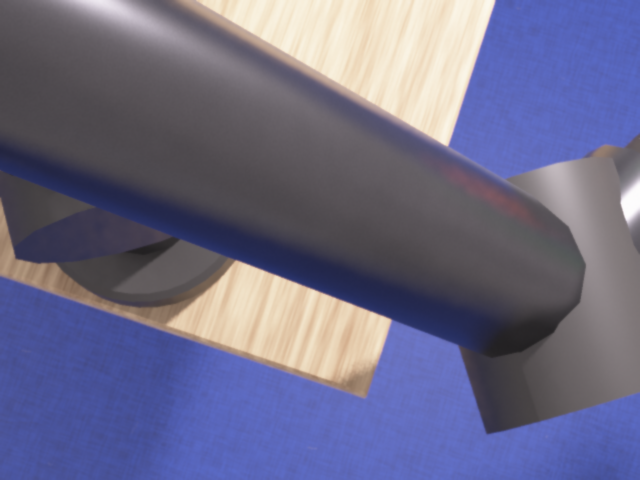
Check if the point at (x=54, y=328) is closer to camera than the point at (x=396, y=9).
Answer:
No.
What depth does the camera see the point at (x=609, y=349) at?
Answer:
0.467 m.
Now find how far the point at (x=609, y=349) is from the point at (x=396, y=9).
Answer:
0.300 m.
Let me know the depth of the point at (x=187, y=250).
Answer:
0.622 m.
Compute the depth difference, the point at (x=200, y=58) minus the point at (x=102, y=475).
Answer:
-1.111 m.
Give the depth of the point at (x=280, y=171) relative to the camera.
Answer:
0.351 m.
